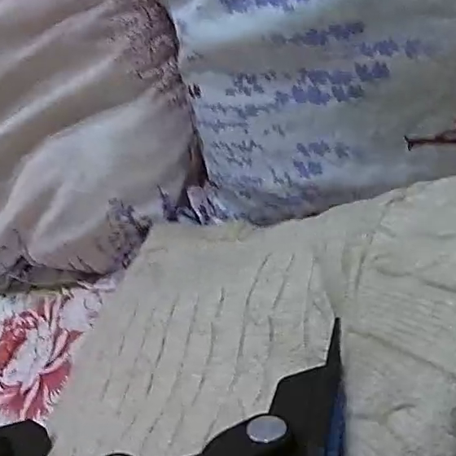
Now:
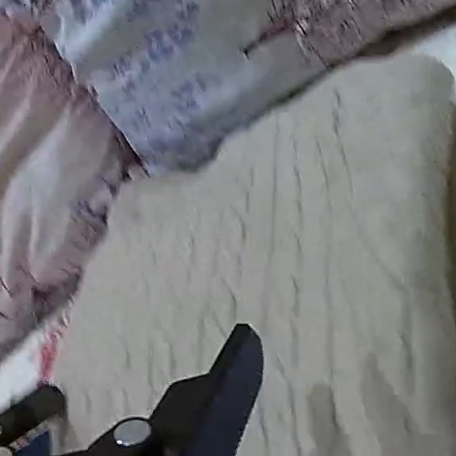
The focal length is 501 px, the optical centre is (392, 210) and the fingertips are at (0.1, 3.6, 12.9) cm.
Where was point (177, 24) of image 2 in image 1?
[350, 77]
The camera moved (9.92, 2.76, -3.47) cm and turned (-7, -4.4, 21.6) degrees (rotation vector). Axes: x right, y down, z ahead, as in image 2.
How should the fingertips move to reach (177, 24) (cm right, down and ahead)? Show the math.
Same point in image 1: (350, 77)
Lens distortion: too large to triangulate
Depth by eye: about 26.8 cm
Right of the camera: about -13.0 cm
Down from the camera: about -11.2 cm
Offset = (right, down, depth) - fingertips = (-13.0, -11.2, 26.8) - (0.1, 3.6, 12.9) = (-13.1, -14.8, 13.9) cm
Between the fingers? no
